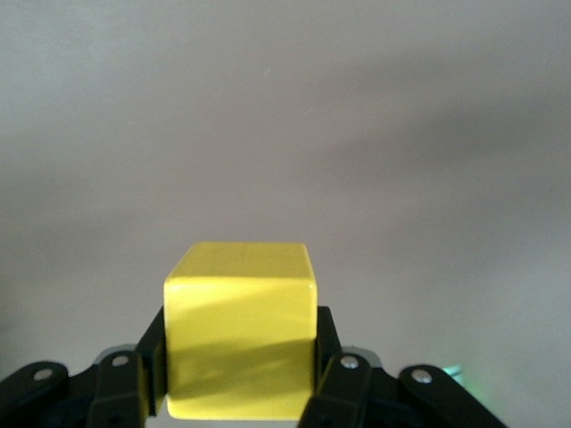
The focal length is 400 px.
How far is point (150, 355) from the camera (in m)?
0.125
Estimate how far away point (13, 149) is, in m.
0.473
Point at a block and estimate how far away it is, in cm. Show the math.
Position in the image: (240, 326)
Edges: (165, 331), (316, 331)
Size in the image = 316 - 165 = 151 px
Physical size ≈ 5.1 cm
Distance = focal length × physical size / size in the image = 400 × 5.1 / 151 = 13.5 cm
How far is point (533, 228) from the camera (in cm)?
54.1
